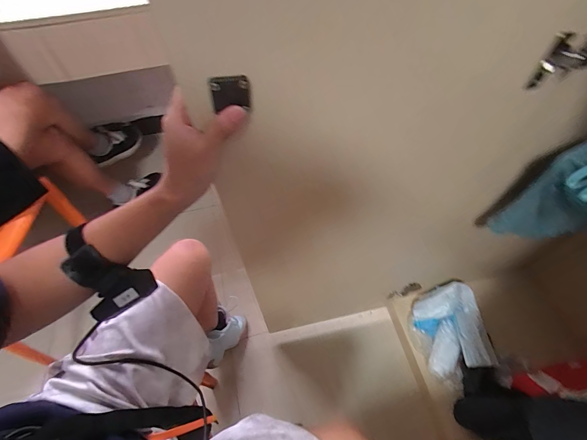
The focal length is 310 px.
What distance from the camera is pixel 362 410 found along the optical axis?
947 millimetres

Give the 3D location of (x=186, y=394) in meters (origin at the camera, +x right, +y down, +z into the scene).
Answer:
(-0.196, 0.321, 0.563)

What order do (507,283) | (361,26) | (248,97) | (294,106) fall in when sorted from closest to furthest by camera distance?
(248,97)
(361,26)
(294,106)
(507,283)

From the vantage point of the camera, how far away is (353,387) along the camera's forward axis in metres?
0.980

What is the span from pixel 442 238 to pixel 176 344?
2.245ft

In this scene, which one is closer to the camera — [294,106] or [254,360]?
[294,106]

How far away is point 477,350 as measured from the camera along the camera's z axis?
2.839 feet

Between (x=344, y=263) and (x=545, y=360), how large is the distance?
0.634 metres

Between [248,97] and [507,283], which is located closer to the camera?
[248,97]

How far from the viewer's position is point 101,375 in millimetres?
463

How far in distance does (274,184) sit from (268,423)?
416mm

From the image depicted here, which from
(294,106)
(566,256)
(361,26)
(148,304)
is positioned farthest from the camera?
(566,256)

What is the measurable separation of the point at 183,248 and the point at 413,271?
2.161ft

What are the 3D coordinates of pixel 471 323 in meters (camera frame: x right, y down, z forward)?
(0.532, 0.309, 0.915)

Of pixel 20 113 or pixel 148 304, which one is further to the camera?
pixel 20 113

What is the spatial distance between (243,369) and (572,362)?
0.954 meters

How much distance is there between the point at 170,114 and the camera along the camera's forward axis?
29.8 centimetres

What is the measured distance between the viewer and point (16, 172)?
820 mm

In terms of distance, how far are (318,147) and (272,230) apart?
0.260m

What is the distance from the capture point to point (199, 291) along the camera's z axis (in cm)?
58.6

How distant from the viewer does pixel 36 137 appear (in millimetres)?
842

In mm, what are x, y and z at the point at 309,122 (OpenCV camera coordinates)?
(24, -147, 459)

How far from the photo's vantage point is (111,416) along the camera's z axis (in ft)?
1.389
